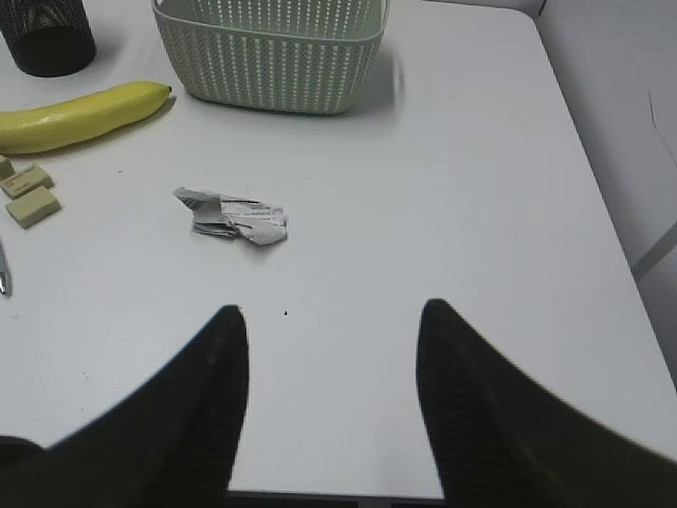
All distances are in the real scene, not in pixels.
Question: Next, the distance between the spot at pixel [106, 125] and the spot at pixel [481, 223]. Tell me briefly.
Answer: Just about 33.4 centimetres.

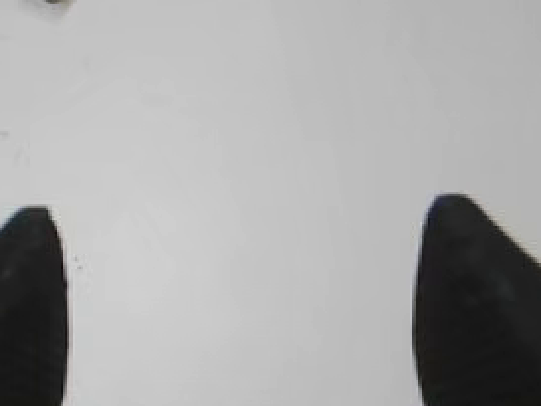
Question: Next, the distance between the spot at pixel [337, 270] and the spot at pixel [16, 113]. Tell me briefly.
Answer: Just about 15.0 centimetres.

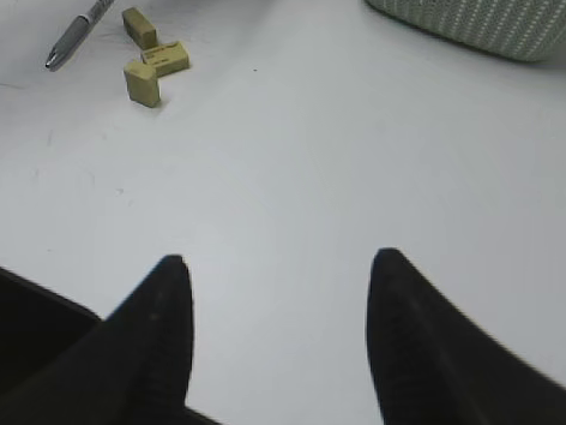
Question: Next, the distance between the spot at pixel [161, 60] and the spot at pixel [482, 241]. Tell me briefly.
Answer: Just about 26.7 centimetres.

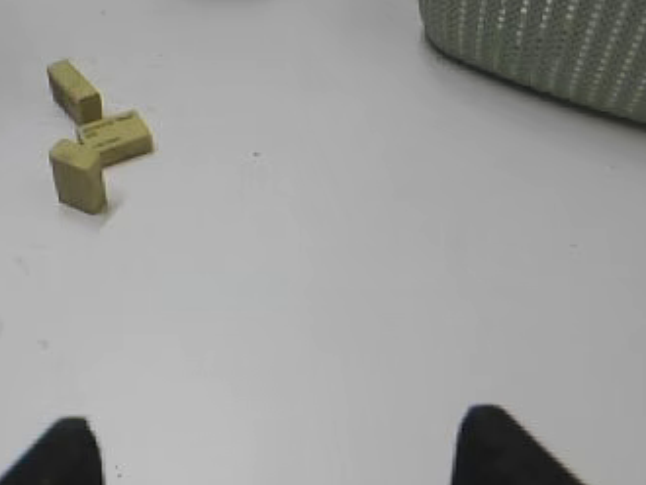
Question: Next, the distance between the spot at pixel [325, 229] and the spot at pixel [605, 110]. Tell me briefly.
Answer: Just about 16.4 centimetres.

